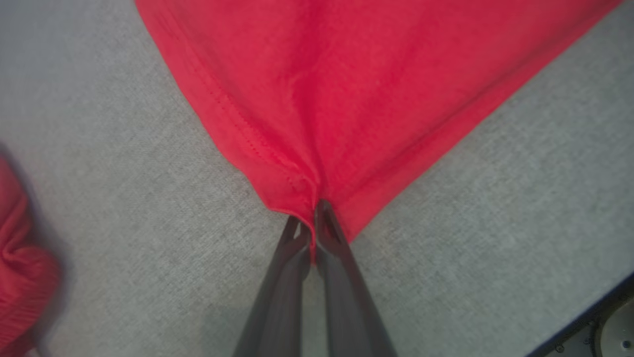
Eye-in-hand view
From the lens, the spot at pixel (432, 118) is about 98 millimetres away.
As the crow flies, the spot at pixel (361, 167) to the spot at pixel (252, 287) is 74 millimetres.
The estimated depth of the spot at pixel (342, 16) from the camera is 108 millimetres.
As far as I can tell, the spot at pixel (361, 167) is 100 millimetres from the camera.
